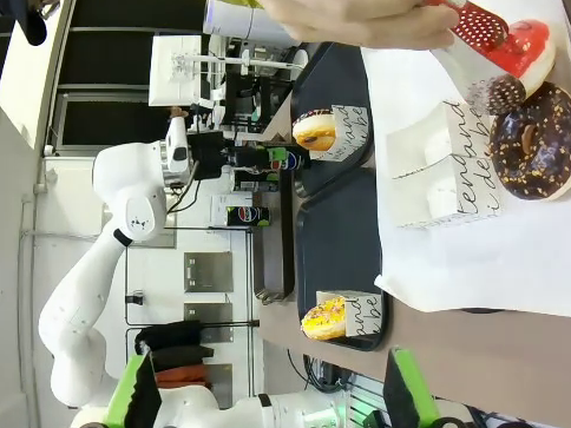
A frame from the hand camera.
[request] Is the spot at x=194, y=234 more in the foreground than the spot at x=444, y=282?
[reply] no
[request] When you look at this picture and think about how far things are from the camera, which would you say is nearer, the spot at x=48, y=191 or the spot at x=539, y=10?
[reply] the spot at x=539, y=10
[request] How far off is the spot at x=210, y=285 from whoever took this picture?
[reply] 4.79 m
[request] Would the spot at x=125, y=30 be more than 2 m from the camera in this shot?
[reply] yes
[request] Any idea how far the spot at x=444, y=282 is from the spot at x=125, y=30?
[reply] 5.59 m
